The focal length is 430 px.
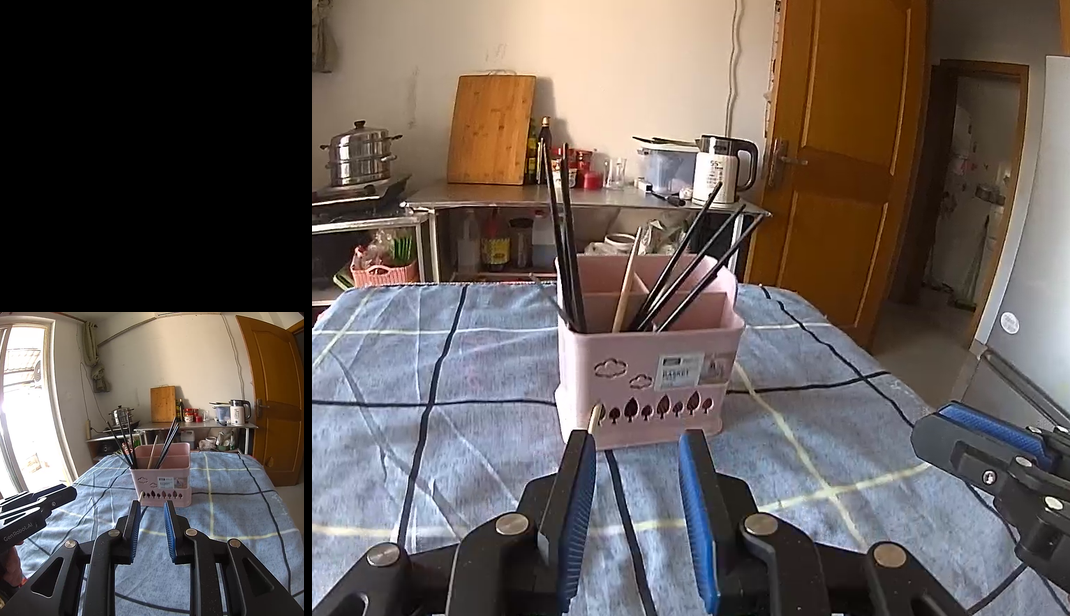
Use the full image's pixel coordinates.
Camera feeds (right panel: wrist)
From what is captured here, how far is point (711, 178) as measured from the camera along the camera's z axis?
137.6 centimetres

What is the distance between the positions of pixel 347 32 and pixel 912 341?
11.255 feet

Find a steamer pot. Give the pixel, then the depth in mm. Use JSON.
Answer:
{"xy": [360, 157], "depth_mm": 1042}

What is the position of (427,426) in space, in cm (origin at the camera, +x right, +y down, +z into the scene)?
(-23.1, 10.4, 31.7)

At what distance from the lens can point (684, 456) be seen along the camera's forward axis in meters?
0.112

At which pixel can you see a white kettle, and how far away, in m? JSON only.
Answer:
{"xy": [720, 167], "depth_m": 1.361}

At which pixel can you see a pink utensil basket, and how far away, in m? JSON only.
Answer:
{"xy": [650, 373], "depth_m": 0.339}

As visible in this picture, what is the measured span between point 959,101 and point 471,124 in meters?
3.459

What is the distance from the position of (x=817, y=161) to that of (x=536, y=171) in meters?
1.095

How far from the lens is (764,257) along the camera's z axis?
65.93 inches

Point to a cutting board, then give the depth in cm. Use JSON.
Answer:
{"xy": [493, 129], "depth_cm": 140.8}

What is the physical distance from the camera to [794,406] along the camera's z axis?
0.444 meters

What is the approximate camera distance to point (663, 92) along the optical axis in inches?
63.89

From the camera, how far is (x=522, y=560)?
6.7cm

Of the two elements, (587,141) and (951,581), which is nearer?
(951,581)

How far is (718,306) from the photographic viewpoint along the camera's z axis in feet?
1.274

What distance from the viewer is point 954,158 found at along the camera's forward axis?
9.712 ft

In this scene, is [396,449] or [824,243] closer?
[396,449]

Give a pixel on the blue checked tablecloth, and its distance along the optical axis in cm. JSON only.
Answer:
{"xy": [367, 436], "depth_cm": 28.5}

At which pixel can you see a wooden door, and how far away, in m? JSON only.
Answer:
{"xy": [842, 122], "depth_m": 1.535}

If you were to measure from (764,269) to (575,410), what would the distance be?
1435mm

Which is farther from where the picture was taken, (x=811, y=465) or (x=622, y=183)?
(x=622, y=183)

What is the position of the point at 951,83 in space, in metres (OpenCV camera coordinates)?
(2.102, -1.769, 2.571)
